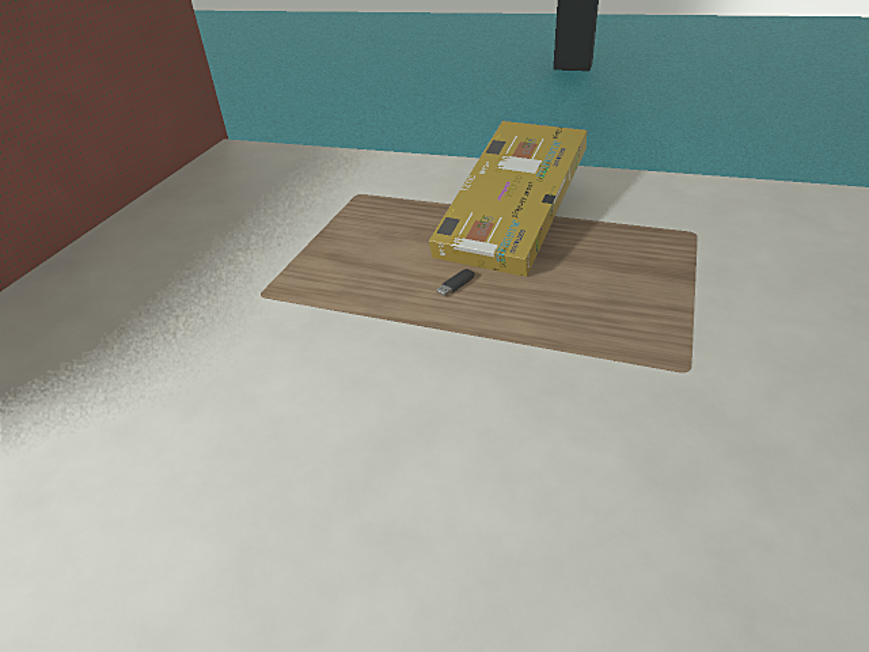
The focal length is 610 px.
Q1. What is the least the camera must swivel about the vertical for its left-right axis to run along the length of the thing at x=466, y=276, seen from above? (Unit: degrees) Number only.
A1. 48

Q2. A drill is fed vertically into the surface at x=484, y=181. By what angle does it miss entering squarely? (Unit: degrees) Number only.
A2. 13

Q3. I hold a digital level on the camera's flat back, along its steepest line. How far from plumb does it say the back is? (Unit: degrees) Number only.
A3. 38

